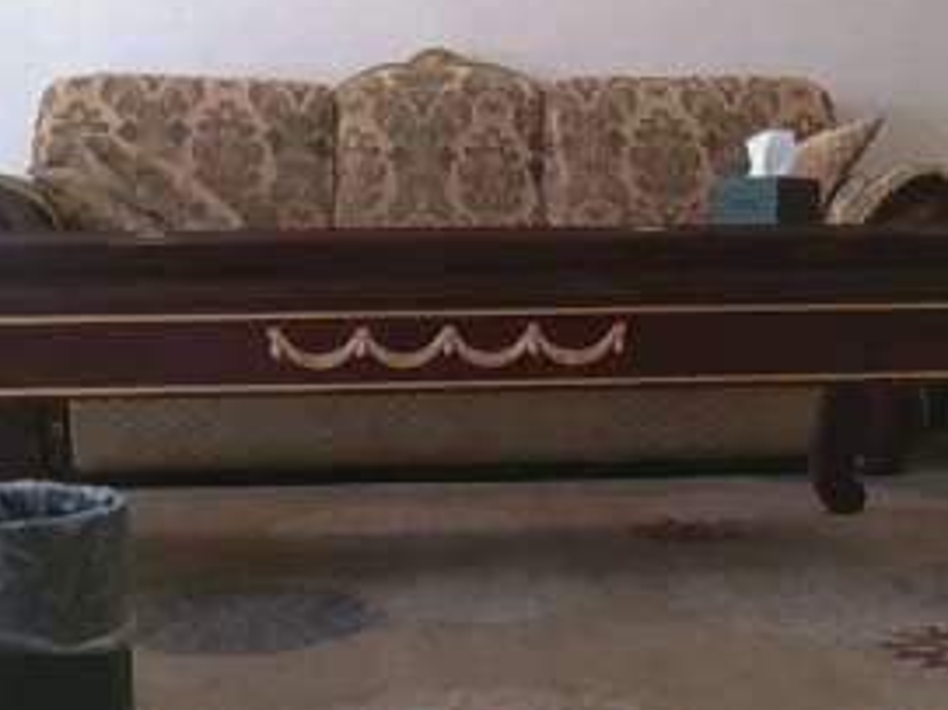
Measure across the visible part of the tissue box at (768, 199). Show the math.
True span ≈ 15.4 cm
Edge pixels: (715, 199), (820, 199)
Span in pixels = 820 - 715 = 105 px
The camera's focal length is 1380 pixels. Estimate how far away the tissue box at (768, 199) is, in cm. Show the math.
Depth = focal length · true span / span in pixels = 1380 · 15.4 / 105 = 202.4 cm
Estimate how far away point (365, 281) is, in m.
1.72
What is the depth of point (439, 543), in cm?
229.8
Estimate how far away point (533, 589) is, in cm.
196.6
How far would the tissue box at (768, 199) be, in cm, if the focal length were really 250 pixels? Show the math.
Depth = focal length · true span / span in pixels = 250 · 15.4 / 105 = 36.7 cm
